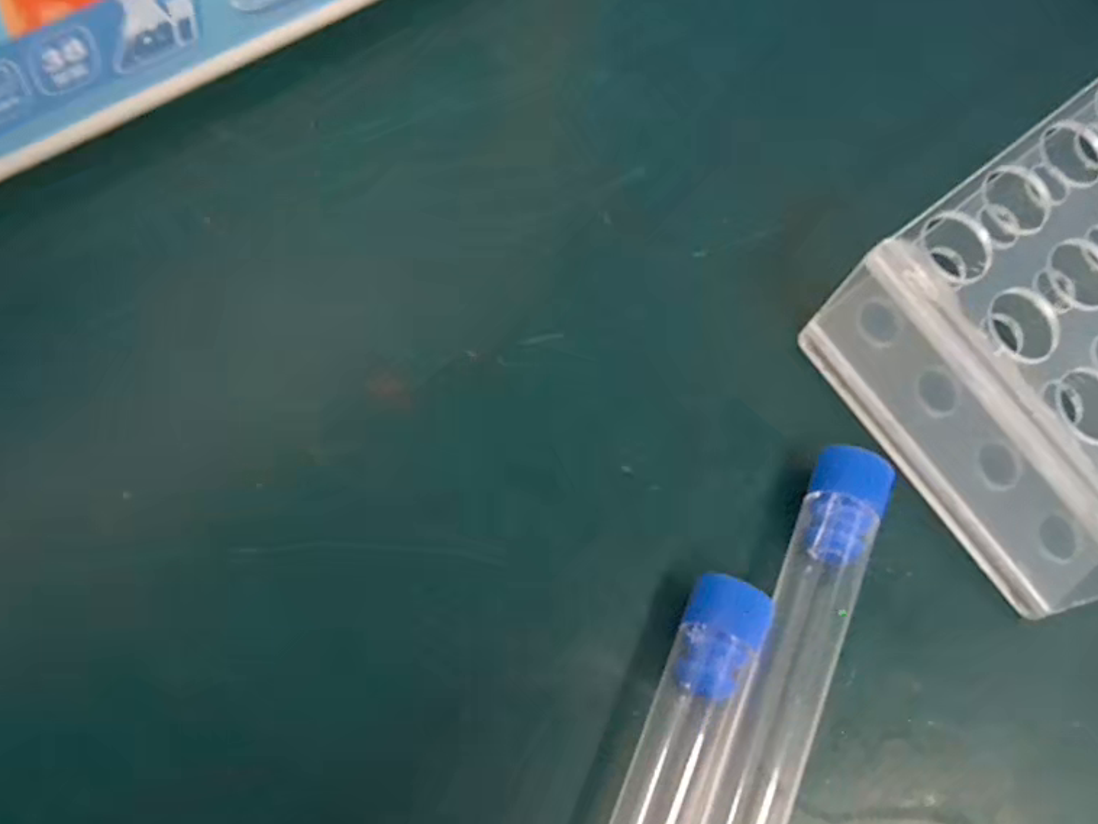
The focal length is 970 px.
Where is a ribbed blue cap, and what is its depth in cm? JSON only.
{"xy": [730, 611], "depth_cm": 17.8}
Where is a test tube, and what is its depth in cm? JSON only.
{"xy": [682, 720], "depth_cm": 18.2}
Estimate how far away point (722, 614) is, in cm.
17.8
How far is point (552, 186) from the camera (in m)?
0.209
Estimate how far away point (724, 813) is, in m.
0.178
